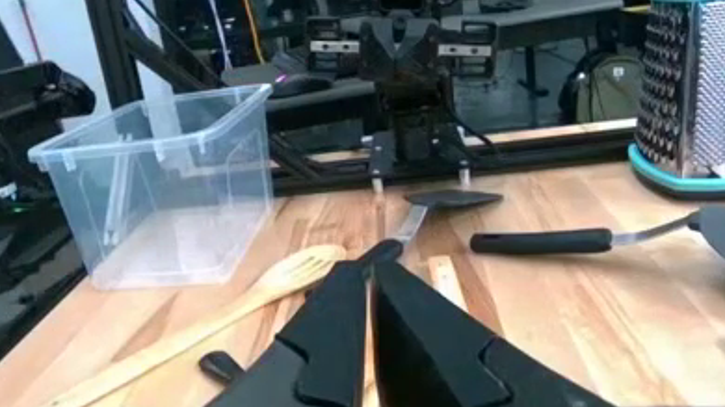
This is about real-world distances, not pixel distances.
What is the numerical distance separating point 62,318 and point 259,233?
0.223 m

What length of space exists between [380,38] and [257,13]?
362.0 cm

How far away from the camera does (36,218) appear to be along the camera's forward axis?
851mm

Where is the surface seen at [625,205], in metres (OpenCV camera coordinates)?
(0.263, 0.001, 0.629)

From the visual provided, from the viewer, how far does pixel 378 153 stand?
80.9 centimetres

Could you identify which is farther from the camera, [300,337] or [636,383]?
[636,383]

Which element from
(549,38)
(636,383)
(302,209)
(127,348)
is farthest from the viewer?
(549,38)

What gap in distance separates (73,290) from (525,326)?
0.435 m

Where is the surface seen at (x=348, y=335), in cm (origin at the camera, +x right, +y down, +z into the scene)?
(-0.2, 1.6, 7.5)

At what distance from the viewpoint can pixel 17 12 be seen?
335.5 cm

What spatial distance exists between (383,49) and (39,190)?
1.992 ft

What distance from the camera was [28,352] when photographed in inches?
19.32

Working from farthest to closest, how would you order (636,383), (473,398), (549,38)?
(549,38) > (636,383) > (473,398)

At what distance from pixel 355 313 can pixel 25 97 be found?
0.896 m

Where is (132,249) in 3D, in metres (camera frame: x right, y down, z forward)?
(-0.221, 0.044, 0.564)

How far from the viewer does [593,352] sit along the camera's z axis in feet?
1.353

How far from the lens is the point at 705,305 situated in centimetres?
44.9

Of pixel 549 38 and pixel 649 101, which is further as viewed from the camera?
pixel 549 38

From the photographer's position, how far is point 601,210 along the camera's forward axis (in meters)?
0.622

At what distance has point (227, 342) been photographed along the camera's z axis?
0.473m

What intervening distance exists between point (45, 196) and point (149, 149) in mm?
458

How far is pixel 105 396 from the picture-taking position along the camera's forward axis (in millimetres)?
421

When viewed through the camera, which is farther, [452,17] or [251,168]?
[251,168]
